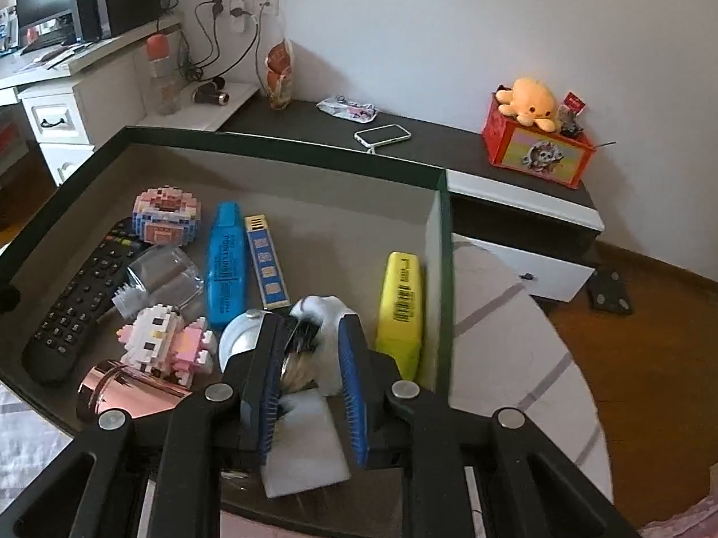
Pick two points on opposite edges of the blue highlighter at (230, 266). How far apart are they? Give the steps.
Actual size: about 2.7 cm
Edge pixels: (206, 265), (248, 267)
Size in the image = sqrt((248 - 206)^2 + (267 - 265)^2) = 42 px
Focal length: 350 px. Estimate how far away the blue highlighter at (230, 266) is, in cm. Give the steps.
Depth = focal length * actual size / size in the image = 350 * 2.7 / 42 = 22.5 cm
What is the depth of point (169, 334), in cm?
17.3
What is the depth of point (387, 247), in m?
0.254
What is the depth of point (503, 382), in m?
0.177
